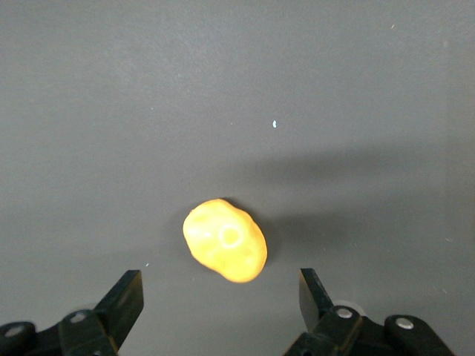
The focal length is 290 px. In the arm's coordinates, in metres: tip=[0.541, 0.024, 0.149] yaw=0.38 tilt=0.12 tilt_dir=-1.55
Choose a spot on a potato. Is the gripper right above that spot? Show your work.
Potato: at (224, 239)
Going straight down, the gripper lands at: (234, 219)
Offset right in the picture ≈ -0.009 m
Offset up in the picture ≈ -0.016 m
Picture right, in the arm's axes = (cos(yaw), sin(yaw)) = (cos(0.38), sin(0.38)) = (0.929, 0.371)
Picture up, in the arm's axes = (-sin(yaw), cos(yaw)) = (-0.371, 0.929)
Move = offset right · picture right + offset up · picture up = -0.009 · (0.929, 0.371) + (-0.016) · (-0.371, 0.929) = (-0.002, -0.018) m
Goal = tip + move = (0.541, 0.024) + (-0.002, -0.018) = (0.539, 0.006) m
Distance to move = √((-0.002)² + (-0.018)²) = 0.018 m
Lined up (within 0.02 m)? 0.018 < 0.02, so yes
